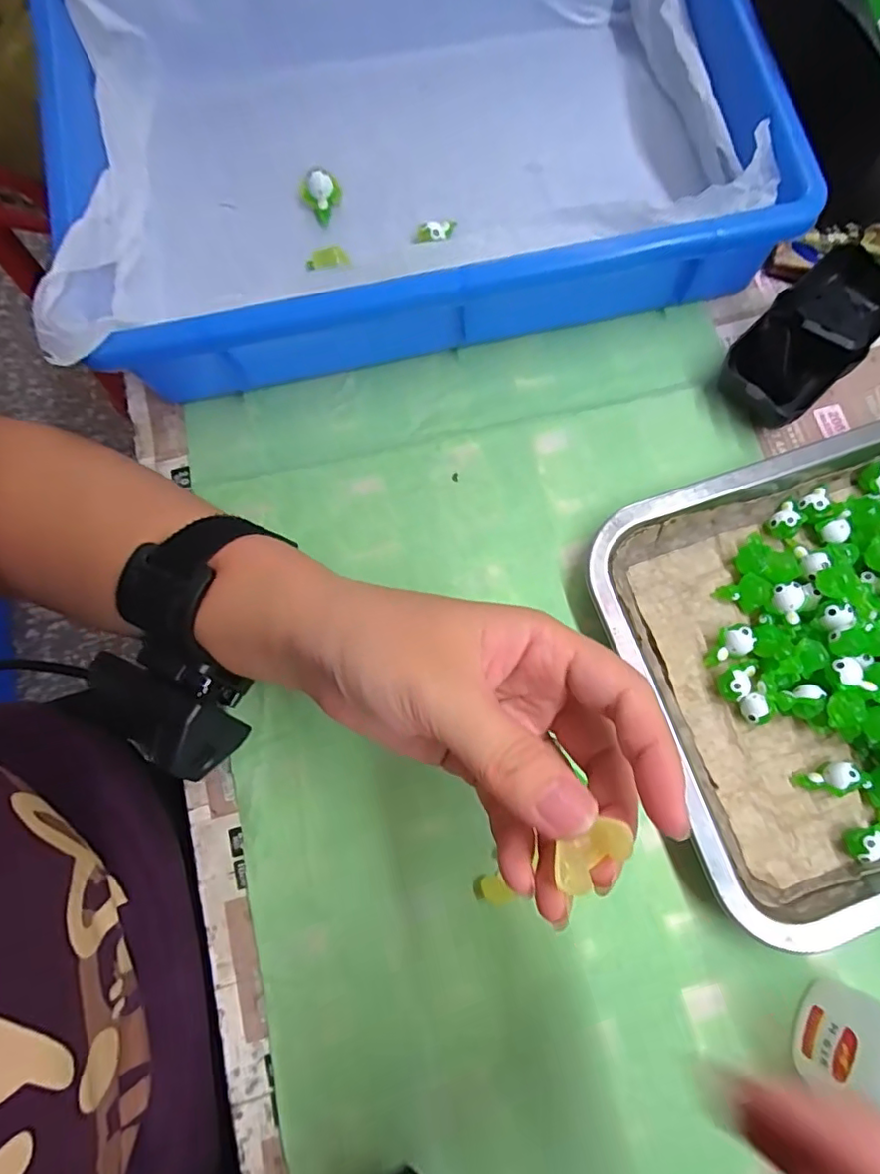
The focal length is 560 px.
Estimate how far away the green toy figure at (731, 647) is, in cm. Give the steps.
Opposite edges: (707, 650), (754, 650)
True size ≈ 2.3 cm
Size in pixels = 754 - 707 = 47 px
Depth = focal length · true size / size in pixels = 560 · 2.3 / 47 = 27.4 cm
